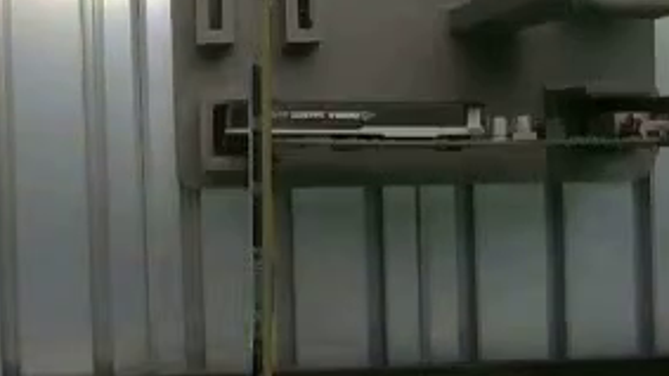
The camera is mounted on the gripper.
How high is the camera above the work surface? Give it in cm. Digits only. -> 40.1
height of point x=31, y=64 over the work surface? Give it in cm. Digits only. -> 0.0
